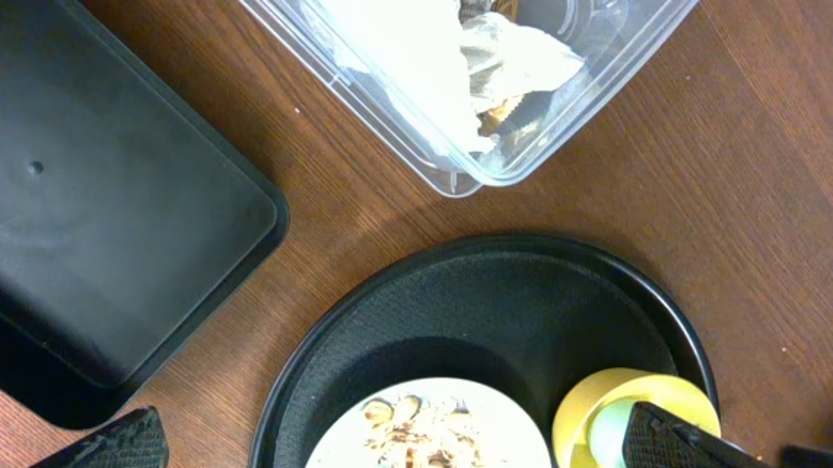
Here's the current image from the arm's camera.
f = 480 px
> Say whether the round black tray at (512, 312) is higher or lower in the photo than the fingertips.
Higher.
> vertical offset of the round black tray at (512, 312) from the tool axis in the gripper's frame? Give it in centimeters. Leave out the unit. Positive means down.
11.3
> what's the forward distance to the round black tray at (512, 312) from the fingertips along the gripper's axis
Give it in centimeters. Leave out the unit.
22.6
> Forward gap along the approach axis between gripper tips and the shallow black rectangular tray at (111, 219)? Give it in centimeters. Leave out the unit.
20.3
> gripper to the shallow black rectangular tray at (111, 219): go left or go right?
left
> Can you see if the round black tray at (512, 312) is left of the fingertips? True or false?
False.
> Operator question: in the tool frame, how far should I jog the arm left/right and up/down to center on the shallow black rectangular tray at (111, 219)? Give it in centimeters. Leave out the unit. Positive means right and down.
[-17.9, 3.2]
